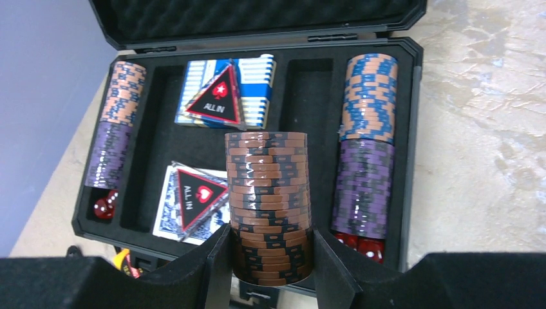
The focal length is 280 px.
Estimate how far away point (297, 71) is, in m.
0.264
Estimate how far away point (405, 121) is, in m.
0.210
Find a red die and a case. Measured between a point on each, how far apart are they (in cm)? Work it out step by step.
Red die: pixel (370, 247), depth ≈ 20.5 cm
Case: pixel (315, 32), depth ≈ 24.5 cm
Offset in the image plane ≈ 18.0 cm
Depth offset = 24.5 - 20.5 = 4.0 cm
Total distance = sqrt(offset in the image plane^2 + depth offset^2) = sqrt(18.0^2 + 4.0^2) = 18.4 cm
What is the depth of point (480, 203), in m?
0.227
